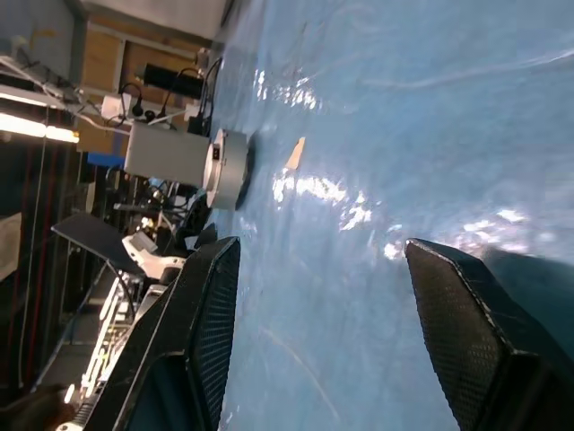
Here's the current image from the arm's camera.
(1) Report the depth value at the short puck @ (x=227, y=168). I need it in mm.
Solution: Approximately 358mm.
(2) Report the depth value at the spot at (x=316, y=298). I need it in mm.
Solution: Approximately 189mm.
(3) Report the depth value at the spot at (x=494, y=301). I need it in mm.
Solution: Approximately 69mm.
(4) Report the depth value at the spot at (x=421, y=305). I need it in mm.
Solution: Approximately 100mm.
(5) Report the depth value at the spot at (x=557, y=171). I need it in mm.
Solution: Approximately 87mm.
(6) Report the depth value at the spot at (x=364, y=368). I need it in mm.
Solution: Approximately 139mm.
